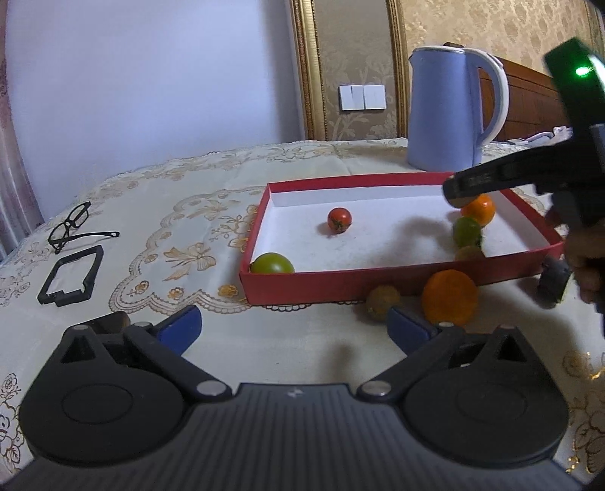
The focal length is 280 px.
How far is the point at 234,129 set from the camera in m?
0.94

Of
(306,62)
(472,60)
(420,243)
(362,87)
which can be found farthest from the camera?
(362,87)

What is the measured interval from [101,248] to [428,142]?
21.30 inches

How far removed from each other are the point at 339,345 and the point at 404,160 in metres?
0.45

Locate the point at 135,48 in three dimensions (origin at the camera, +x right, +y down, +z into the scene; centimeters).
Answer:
(-56.8, -68.2, 71.6)

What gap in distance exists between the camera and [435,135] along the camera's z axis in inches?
16.29

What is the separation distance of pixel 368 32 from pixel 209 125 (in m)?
0.66

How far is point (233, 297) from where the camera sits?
9.14 inches

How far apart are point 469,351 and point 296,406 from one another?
0.06 m

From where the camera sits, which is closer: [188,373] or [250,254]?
[188,373]

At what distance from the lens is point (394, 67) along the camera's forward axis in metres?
0.83

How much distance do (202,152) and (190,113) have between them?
5.99 inches

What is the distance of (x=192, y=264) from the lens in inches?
11.00

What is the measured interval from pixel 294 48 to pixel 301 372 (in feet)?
3.09

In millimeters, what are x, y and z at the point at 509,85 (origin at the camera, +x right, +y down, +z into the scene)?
(997, -708, 866)

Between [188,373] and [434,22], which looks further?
[434,22]

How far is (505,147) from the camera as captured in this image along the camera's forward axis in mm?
607

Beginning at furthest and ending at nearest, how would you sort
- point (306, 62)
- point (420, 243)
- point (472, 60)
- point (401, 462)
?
point (306, 62)
point (472, 60)
point (420, 243)
point (401, 462)

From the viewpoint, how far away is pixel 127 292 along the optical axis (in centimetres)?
24.8

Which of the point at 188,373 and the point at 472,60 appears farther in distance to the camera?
the point at 472,60

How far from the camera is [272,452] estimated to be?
0.140ft

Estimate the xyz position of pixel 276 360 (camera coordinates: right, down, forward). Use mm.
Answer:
(-12, 81, 175)

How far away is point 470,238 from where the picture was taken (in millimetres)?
230
